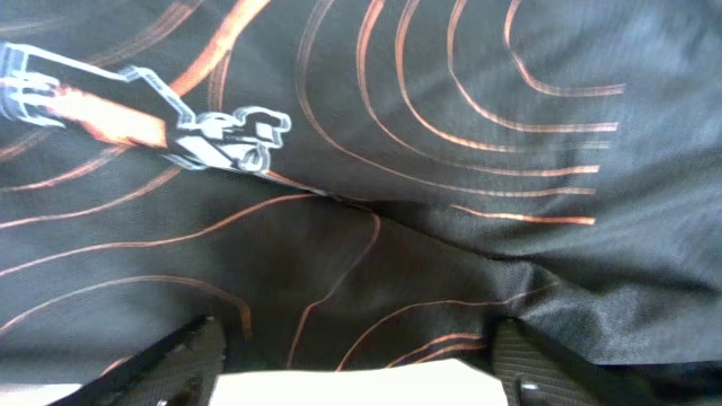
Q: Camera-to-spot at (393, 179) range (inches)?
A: 3
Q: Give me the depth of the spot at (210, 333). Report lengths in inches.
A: 3
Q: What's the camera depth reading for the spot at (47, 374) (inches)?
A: 4
